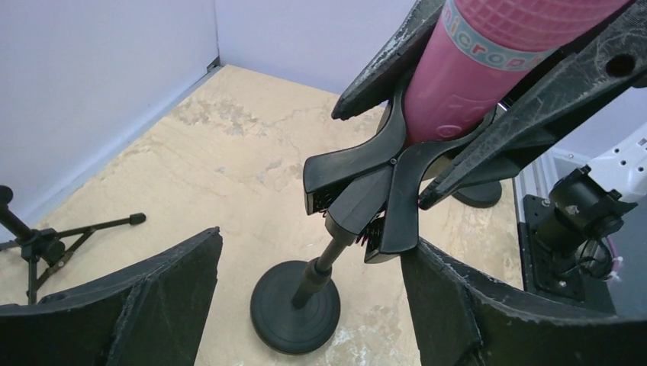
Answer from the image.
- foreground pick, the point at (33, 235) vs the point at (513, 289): the point at (513, 289)
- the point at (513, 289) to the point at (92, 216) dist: 56.3 centimeters
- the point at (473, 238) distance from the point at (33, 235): 60.7 centimeters
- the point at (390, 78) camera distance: 13.3 centimeters
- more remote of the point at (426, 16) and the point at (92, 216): the point at (92, 216)
